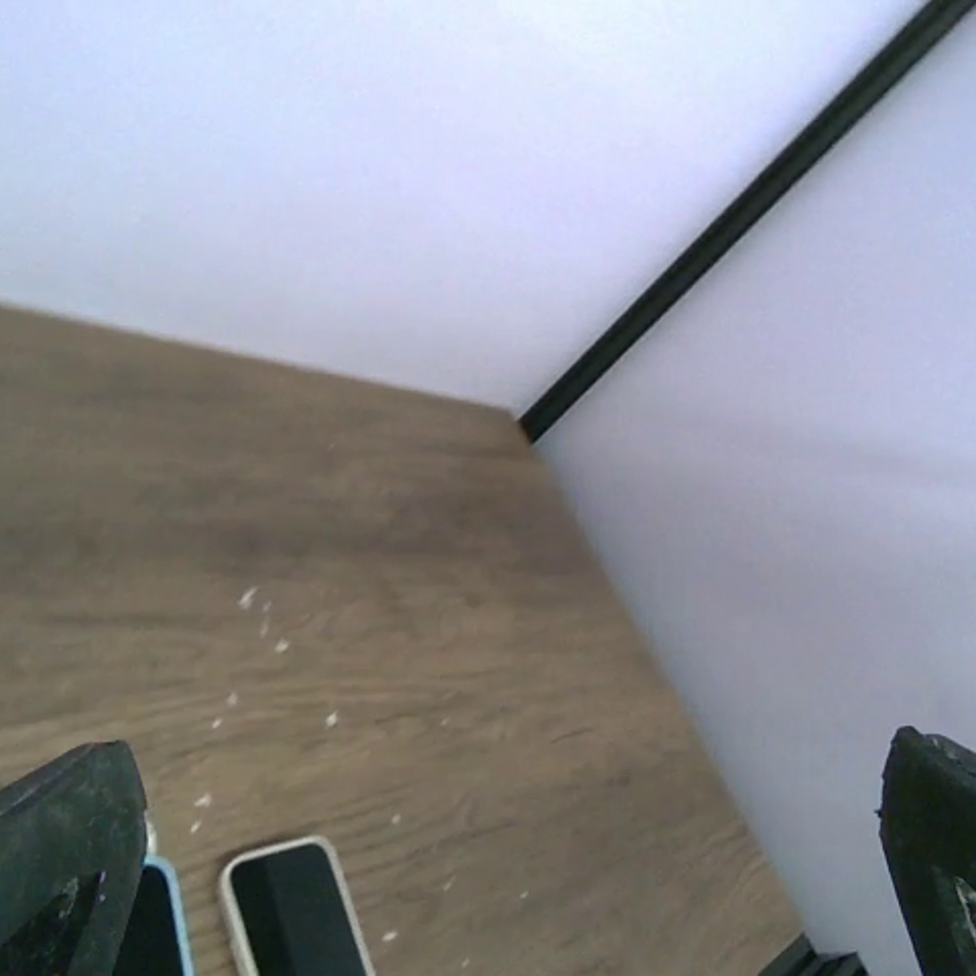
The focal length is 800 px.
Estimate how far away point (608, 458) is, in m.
1.062
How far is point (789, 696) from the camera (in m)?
0.880
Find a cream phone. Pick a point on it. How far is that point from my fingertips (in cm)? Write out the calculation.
Where the fingertips would meet: at (511, 785), depth ≈ 9.5 cm
Cream phone: at (287, 905), depth ≈ 46.9 cm
Ahead = object depth - fingertip depth = 46.9 - 9.5 = 37.4 cm
Right of the fingertips ≈ -13.1 cm
Down from the fingertips ≈ 20.9 cm
Total distance = √(ahead² + right² + down²) = √(37.4² + (-13.1)² + 20.9²) = 44.8 cm
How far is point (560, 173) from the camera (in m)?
0.792
